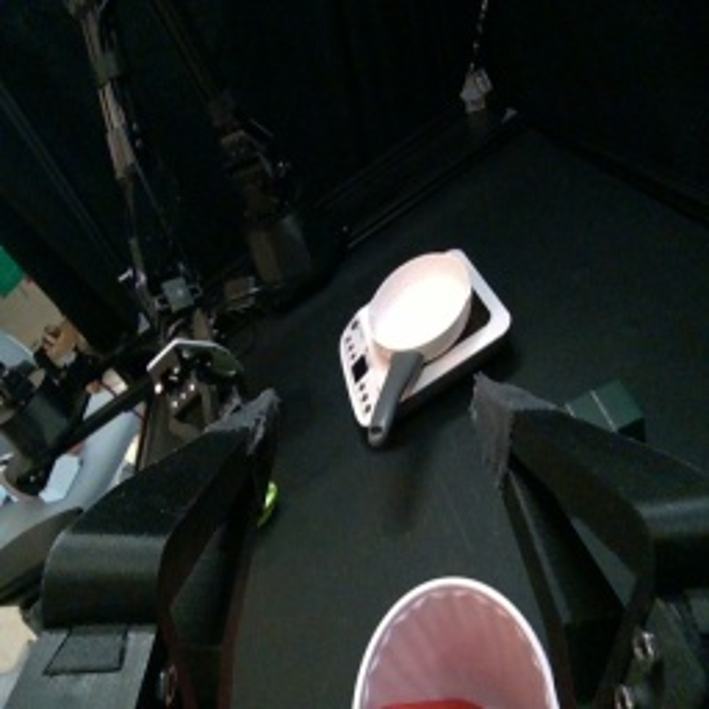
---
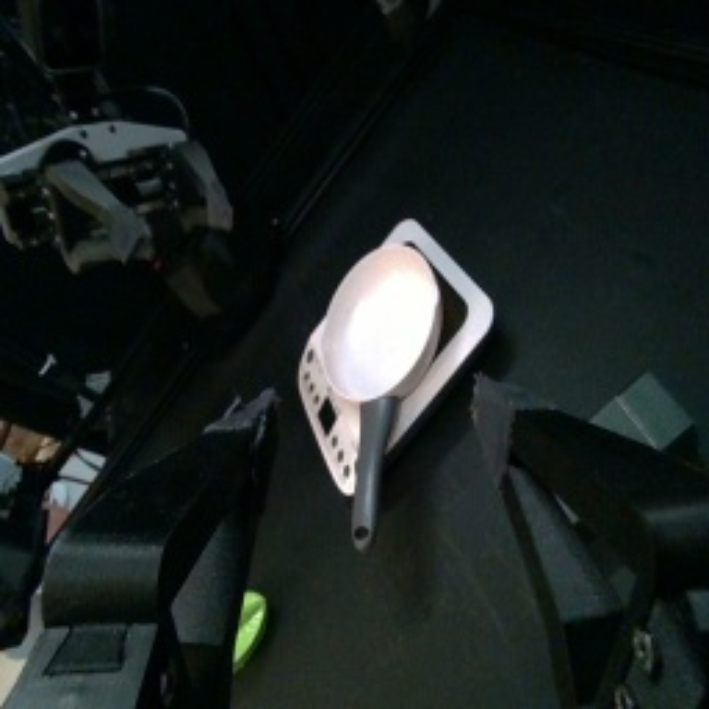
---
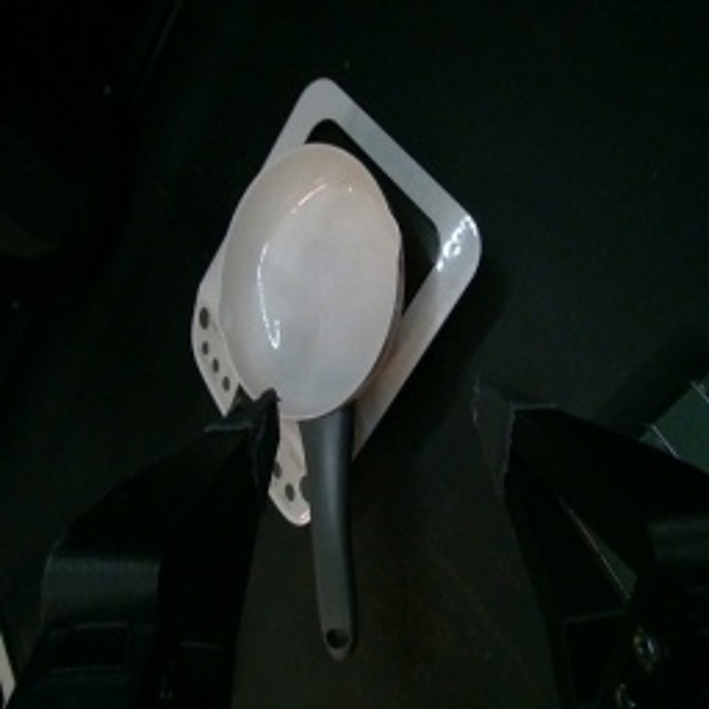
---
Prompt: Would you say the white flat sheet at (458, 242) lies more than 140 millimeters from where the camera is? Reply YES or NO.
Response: YES.

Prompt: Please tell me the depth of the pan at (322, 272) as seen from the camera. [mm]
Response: 253

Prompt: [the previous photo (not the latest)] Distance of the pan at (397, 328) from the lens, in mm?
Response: 384

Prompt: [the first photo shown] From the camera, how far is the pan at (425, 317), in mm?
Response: 476

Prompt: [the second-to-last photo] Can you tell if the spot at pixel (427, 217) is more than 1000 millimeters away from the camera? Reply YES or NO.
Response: NO.

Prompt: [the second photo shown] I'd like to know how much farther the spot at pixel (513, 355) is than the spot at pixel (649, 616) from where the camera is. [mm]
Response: 301

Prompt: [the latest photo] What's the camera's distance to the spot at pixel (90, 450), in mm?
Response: 413

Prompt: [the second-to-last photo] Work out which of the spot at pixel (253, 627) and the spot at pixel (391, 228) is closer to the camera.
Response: spot at pixel (253, 627)

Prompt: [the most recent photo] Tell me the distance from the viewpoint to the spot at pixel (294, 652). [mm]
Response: 299

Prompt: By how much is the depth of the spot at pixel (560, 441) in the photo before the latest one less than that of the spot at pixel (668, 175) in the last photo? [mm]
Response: 133

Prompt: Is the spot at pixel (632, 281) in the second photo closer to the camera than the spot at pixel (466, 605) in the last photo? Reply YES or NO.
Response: NO.

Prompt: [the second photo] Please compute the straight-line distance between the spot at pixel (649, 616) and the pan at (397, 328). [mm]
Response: 316

